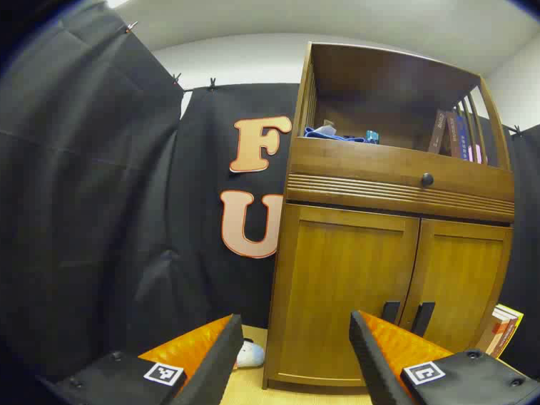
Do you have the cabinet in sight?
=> yes
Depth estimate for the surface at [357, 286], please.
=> 403 millimeters
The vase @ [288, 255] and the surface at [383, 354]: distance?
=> This photo doesn't show any vase.
